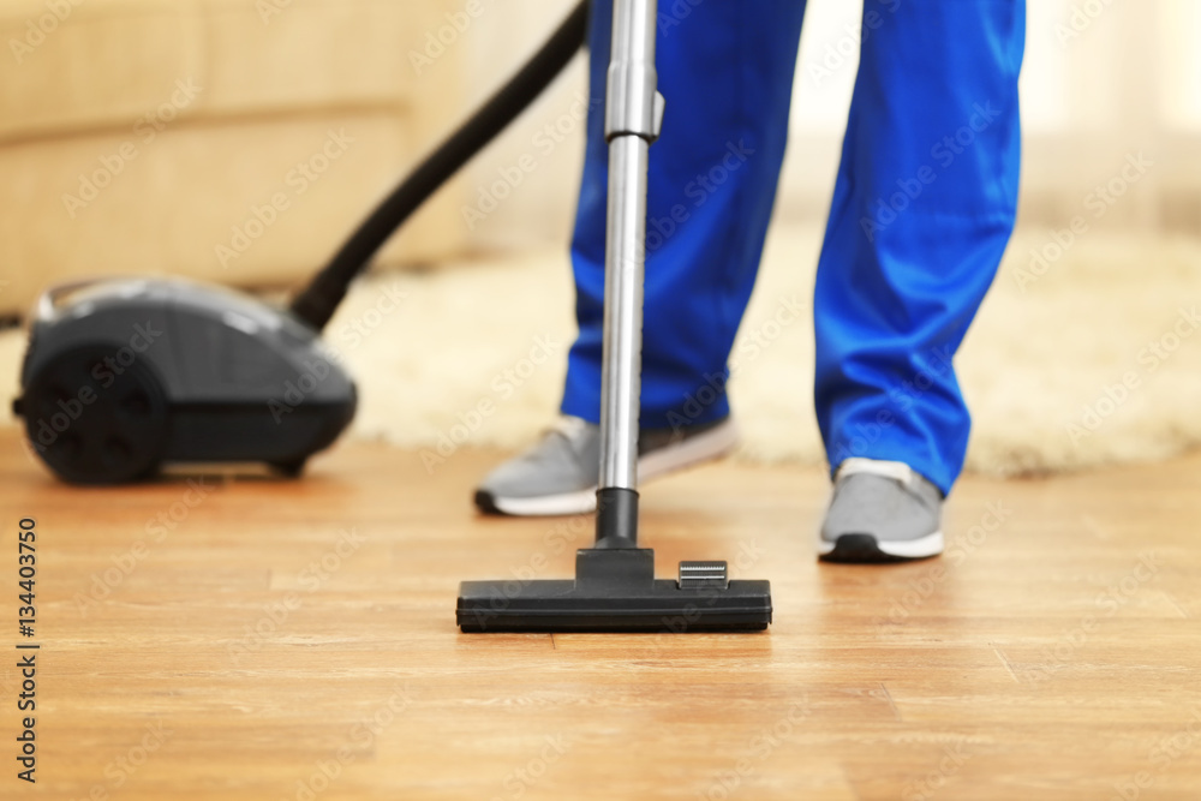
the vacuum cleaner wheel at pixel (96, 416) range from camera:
2.28 m
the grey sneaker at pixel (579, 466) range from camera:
2.18 m
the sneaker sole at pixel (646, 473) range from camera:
2.25 m
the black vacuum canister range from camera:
2.28 m
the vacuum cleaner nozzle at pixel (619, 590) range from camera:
1.76 m
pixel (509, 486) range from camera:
2.16 m
